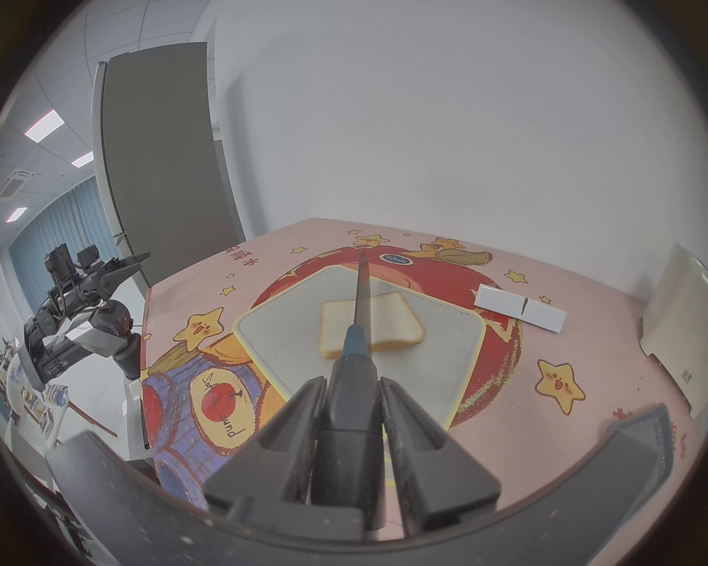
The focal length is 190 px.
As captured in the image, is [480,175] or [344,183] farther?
[344,183]

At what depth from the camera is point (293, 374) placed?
0.533 ft

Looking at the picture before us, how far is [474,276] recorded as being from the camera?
27.6cm

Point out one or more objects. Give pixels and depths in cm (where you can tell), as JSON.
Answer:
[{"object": "dark knife", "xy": [361, 288]}, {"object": "cream toaster", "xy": [675, 324]}, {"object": "grey cutting board", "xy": [280, 332], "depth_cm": 21.0}, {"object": "white folded card", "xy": [521, 308], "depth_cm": 18.0}]

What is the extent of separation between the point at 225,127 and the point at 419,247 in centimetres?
135.3

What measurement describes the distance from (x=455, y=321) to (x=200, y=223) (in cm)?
95.8

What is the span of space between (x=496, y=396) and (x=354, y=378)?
14.0cm

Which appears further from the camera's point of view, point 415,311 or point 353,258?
point 353,258

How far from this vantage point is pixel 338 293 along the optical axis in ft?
0.87

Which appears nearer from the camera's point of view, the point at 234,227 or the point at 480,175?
the point at 480,175

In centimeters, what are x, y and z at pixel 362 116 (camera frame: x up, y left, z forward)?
(43.5, -2.4, 40.1)

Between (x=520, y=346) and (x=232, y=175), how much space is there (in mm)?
1501

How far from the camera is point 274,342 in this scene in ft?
0.65

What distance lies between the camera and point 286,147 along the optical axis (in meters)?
0.62

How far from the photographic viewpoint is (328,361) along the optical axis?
17.3 centimetres

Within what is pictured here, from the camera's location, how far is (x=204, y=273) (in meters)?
0.37

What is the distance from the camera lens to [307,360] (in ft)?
0.58

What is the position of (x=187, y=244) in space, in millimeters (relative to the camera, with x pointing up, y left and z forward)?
(168, 719, 657)
